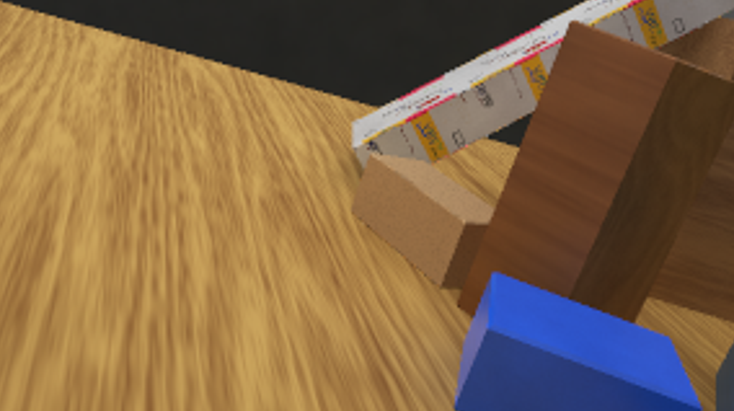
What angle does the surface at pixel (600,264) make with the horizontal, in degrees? 90 deg
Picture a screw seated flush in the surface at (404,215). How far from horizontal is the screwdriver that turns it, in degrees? 0 deg
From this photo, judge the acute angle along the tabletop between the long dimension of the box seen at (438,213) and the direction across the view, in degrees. 57 deg
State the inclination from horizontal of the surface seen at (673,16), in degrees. 90 deg
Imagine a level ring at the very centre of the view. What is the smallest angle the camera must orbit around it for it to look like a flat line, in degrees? 18 deg
